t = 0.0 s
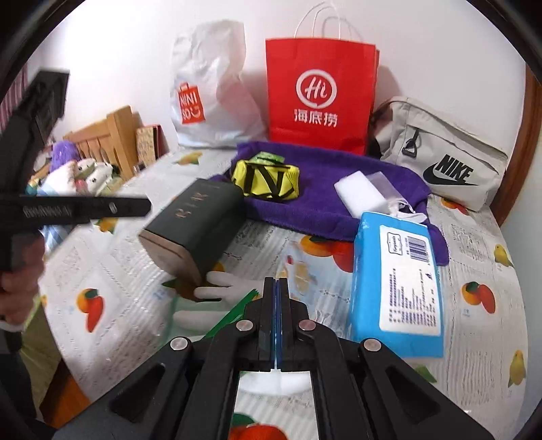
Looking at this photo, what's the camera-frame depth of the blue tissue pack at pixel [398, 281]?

Approximately 15.6 centimeters.

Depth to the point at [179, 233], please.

Approximately 19.7 centimeters.

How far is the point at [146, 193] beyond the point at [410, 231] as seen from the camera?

Approximately 16.7 centimeters.

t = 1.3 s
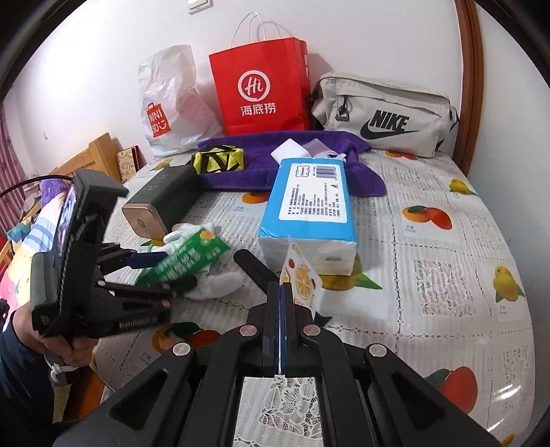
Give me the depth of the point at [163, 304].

Approximately 14.6 centimeters.

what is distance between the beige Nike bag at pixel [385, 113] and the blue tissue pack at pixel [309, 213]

Approximately 36.8 centimeters.

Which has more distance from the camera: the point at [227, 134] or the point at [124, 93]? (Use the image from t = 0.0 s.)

The point at [124, 93].

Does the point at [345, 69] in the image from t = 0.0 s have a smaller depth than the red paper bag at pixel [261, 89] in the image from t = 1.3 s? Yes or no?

Yes.

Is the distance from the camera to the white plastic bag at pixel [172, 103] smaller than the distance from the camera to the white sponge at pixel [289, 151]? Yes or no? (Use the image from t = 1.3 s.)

No.

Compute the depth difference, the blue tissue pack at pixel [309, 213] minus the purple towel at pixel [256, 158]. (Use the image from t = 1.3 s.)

Approximately -23.6 centimeters.

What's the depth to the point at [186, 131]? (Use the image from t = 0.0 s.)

Approximately 45.8 centimeters.

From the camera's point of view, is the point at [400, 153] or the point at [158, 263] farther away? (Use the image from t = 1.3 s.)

The point at [400, 153].

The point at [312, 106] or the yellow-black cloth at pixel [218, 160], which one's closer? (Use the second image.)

The yellow-black cloth at pixel [218, 160].

